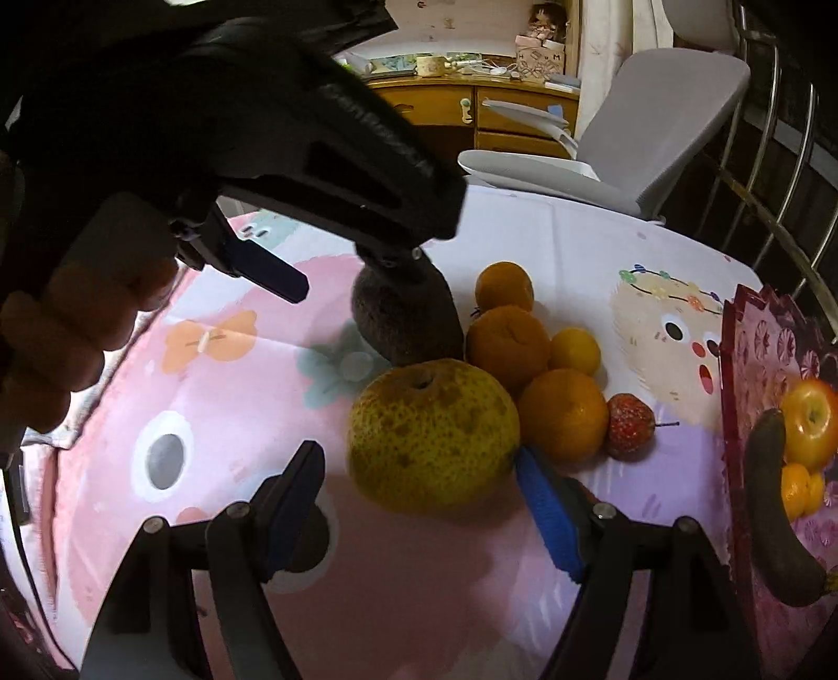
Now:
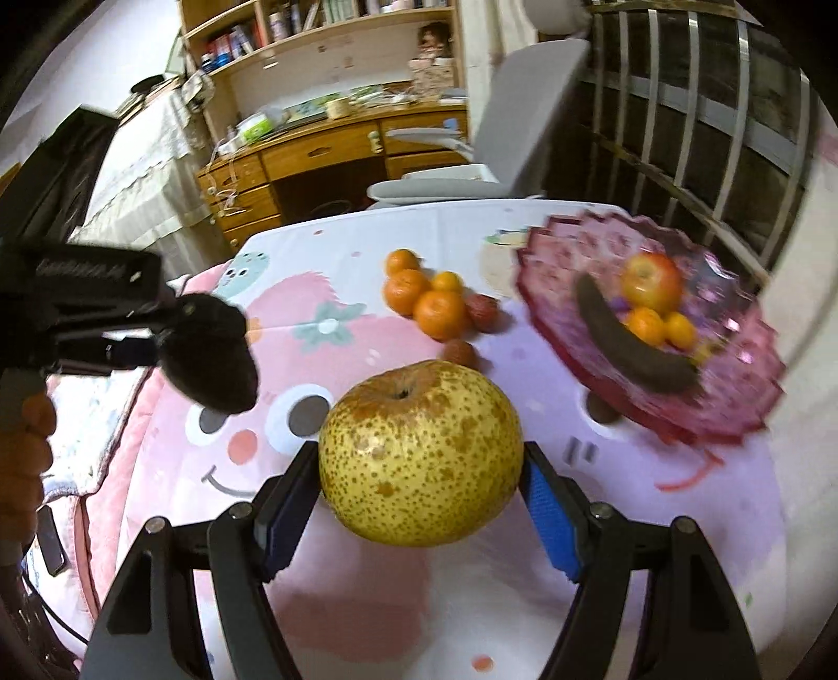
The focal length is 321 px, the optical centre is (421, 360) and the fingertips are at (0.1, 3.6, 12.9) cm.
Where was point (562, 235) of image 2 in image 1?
[748, 322]
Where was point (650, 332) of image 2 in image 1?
[795, 502]
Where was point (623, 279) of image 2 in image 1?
[785, 406]
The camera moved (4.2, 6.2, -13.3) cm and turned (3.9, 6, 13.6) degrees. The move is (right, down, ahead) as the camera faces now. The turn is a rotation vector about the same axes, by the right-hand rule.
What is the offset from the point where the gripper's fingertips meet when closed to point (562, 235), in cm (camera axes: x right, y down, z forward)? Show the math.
In image 1: (748, 322)
Lens distortion: too large to triangulate
Depth by eye ≈ 27.7 cm
Right of the camera ≈ 13.9 cm
Down from the camera ≈ -12.4 cm
From the fingertips = (right, down, depth) − fingertips = (13.9, -12.4, 27.7) − (0.1, 3.6, 12.9) = (13.8, -16.0, 14.8) cm
If I closed now, would that point be between the fingertips? no
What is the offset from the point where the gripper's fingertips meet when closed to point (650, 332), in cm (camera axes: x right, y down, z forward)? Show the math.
In image 1: (795, 502)
Lens distortion: too large to triangulate
Depth by eye ≈ 22.3 cm
Right of the camera ≈ 19.6 cm
Down from the camera ≈ -2.4 cm
From the fingertips = (right, down, depth) − fingertips = (19.6, -2.4, 22.3) − (0.1, 3.6, 12.9) = (19.5, -6.0, 9.4) cm
If I closed now, would that point be between the fingertips? no
